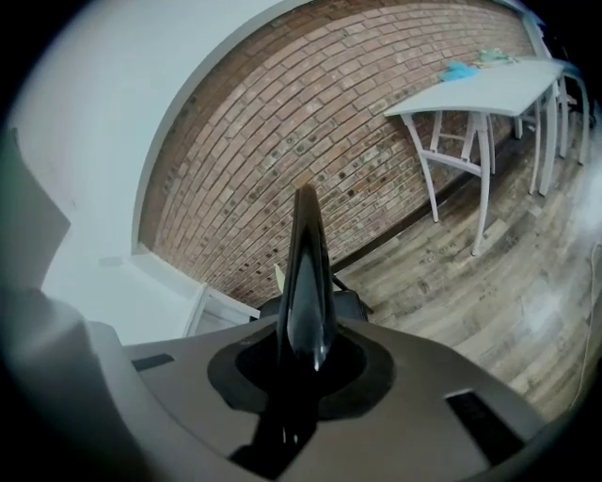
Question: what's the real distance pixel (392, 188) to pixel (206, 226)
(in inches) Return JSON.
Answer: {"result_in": 46.2}

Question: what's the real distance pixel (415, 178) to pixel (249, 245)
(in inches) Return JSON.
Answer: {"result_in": 44.7}

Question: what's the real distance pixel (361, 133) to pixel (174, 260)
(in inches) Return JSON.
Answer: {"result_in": 63.2}

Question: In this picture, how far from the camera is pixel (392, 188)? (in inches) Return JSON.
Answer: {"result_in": 28.3}

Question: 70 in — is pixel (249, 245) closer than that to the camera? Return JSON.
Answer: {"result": true}

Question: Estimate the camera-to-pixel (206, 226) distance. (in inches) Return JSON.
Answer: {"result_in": 31.8}

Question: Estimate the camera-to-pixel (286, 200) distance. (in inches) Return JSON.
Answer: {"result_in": 29.3}

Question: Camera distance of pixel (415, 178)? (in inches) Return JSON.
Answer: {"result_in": 26.6}

